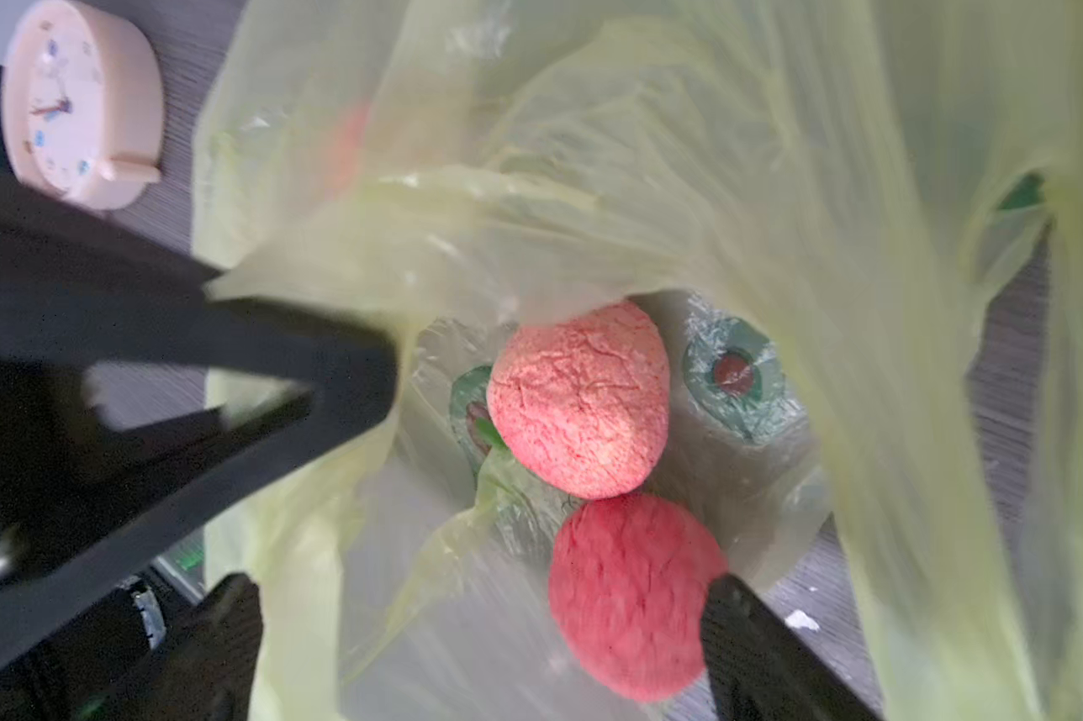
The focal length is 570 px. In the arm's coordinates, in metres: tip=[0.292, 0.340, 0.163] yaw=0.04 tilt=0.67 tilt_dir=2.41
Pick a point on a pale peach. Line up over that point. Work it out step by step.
Pale peach: at (581, 401)
Where the gripper would land: (646, 452)
Offset right in the image ≈ -0.016 m
Offset up in the image ≈ 0.015 m
Image right, in the arm's axes = (cos(yaw), sin(yaw)) = (cos(0.04), sin(0.04)) = (0.999, 0.040)
Image up, in the arm's axes = (-sin(yaw), cos(yaw)) = (-0.040, 0.999)
Move = offset right × image right + offset up × image up = -0.016 × (0.999, 0.040) + 0.015 × (-0.040, 0.999) = (-0.017, 0.014) m
Target = tip + move = (0.292, 0.340) + (-0.017, 0.014) = (0.275, 0.354) m
Distance to move = √((-0.017)² + 0.014²) = 0.022 m
Lined up already (within 0.02 m)? 0.022 ≥ 0.02, so no
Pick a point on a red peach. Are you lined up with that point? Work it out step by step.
Red peach: at (631, 591)
Where the gripper would land: (646, 452)
Offset right in the image ≈ -0.001 m
Offset up in the image ≈ -0.037 m
Image right, in the arm's axes = (cos(yaw), sin(yaw)) = (cos(0.04), sin(0.04)) = (0.999, 0.040)
Image up, in the arm's axes = (-sin(yaw), cos(yaw)) = (-0.040, 0.999)
Move = offset right × image right + offset up × image up = -0.001 × (0.999, 0.040) + (-0.037) × (-0.040, 0.999) = (0.000, -0.037) m
Target = tip + move = (0.292, 0.340) + (0.000, -0.037) = (0.292, 0.303) m
Distance to move = √(0.000² + (-0.037)²) = 0.037 m
Lined up (within 0.02 m)? 0.037 ≥ 0.02, so no
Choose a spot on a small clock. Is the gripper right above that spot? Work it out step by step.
Small clock: at (82, 104)
Where the gripper would land: (646, 452)
Offset right in the image ≈ -0.350 m
Offset up in the image ≈ 0.147 m
Image right, in the arm's axes = (cos(yaw), sin(yaw)) = (cos(0.04), sin(0.04)) = (0.999, 0.040)
Image up, in the arm's axes = (-sin(yaw), cos(yaw)) = (-0.040, 0.999)
Move = offset right × image right + offset up × image up = -0.350 × (0.999, 0.040) + 0.147 × (-0.040, 0.999) = (-0.356, 0.133) m
Target = tip + move = (0.292, 0.340) + (-0.356, 0.133) = (-0.064, 0.473) m
Distance to move = √((-0.356)² + 0.133²) = 0.380 m
Lined up (within 0.02 m)? 0.380 ≥ 0.02, so no
